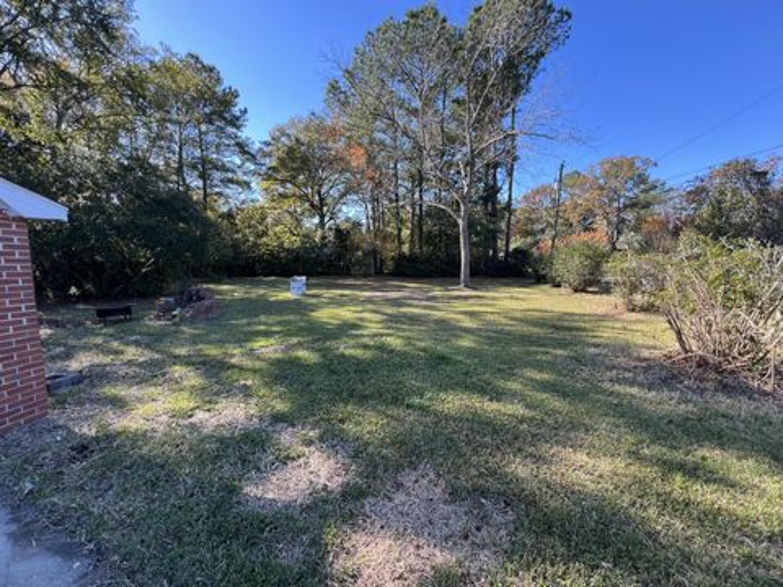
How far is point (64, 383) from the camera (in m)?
3.753
